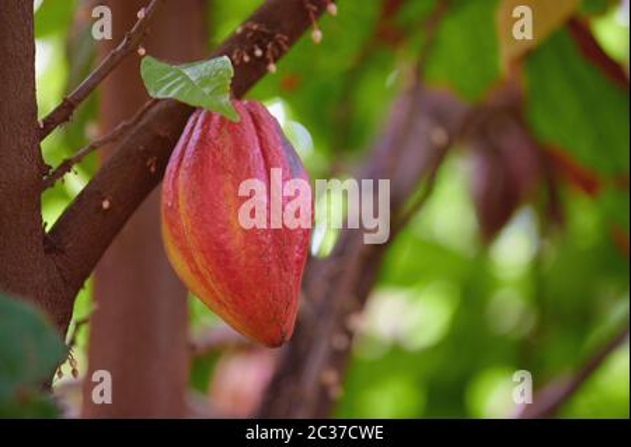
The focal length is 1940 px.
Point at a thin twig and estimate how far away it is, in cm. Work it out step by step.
Position in the image: (96, 145)
Endpoints: (42, 184), (156, 101)
Size in pixels = √((156 - 42)² + (184 - 101)²) = 141 px
Real size ≈ 10.2 cm
Depth = focal length · real size / size in pixels = 1940 · 10.2 / 141 = 140.3 cm
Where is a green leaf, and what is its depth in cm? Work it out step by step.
Position in the image: (192, 83)
Endpoints: (140, 72), (229, 91)
Size in pixels = √((229 - 140)² + (91 - 72)²) = 91 px
Real size ≈ 6.1 cm
Depth = focal length · real size / size in pixels = 1940 · 6.1 / 91 = 130.0 cm
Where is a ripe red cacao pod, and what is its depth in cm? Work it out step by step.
Position in the image: (218, 227)
Endpoints: (212, 112), (260, 342)
Size in pixels = √((260 - 212)² + (342 - 112)²) = 235 px
Real size ≈ 16.9 cm
Depth = focal length · real size / size in pixels = 1940 · 16.9 / 235 = 139.5 cm
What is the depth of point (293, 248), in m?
1.406
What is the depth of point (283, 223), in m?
1.399
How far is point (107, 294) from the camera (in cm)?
189.1
